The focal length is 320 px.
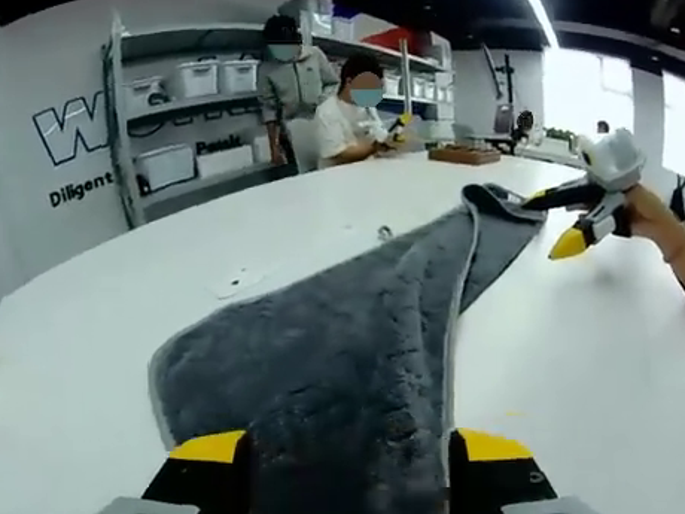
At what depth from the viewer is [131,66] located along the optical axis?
5.576 ft

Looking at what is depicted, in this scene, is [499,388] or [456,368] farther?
[456,368]

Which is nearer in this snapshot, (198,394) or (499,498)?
(499,498)

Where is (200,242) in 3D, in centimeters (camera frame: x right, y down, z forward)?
(-26.8, -3.4, 55.5)

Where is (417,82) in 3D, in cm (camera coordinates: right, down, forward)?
(94.7, -228.0, 355.9)

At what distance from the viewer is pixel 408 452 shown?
0.149 m

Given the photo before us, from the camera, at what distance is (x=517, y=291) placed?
1.036 feet

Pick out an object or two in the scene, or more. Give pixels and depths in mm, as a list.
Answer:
- white table (85, 386): 211 mm
- grey quilted towel (340, 373): 212 mm

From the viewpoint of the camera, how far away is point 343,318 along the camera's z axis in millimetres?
278

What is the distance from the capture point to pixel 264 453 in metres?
0.153

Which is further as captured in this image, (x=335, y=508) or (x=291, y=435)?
(x=291, y=435)

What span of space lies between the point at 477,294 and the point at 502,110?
7.312 ft

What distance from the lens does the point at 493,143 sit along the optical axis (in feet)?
6.400

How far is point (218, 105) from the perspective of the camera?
2434 mm

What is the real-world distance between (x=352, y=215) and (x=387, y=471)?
0.498 metres

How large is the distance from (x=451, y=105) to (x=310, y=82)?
354.9 centimetres

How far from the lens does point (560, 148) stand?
9.093ft

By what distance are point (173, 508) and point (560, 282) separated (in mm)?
418
